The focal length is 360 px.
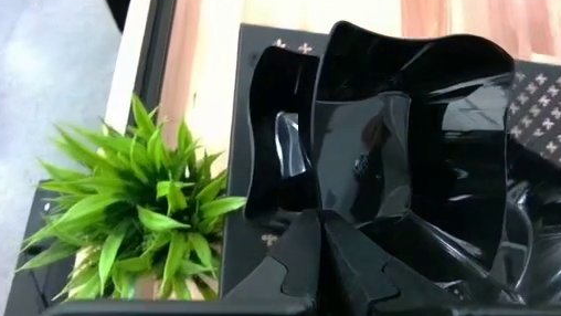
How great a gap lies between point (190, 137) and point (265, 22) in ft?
0.69

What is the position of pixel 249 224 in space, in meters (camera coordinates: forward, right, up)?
(0.180, -0.016, -0.034)

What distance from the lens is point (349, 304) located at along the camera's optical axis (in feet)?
0.24

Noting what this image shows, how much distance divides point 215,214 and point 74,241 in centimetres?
6.8

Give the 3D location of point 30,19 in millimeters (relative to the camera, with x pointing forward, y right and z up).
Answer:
(1173, -800, 443)

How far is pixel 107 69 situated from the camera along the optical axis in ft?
3.77

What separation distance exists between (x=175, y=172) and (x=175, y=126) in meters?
0.14

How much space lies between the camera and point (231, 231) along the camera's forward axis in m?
0.18

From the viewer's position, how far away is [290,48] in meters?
0.22

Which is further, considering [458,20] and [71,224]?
[458,20]

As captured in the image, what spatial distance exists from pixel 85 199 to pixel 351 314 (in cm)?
14.8

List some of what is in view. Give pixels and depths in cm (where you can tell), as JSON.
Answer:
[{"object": "small green plant", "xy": [135, 214], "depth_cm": 18.6}, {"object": "glossy black wavy-rimmed mini plate", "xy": [411, 155]}]

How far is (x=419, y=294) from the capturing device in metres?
0.06

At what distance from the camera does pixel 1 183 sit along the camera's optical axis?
1020mm

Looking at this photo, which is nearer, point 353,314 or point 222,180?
point 353,314

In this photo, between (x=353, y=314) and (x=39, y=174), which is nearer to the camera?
(x=353, y=314)

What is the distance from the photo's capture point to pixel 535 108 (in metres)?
0.23

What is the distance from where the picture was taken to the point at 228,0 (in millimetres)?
383
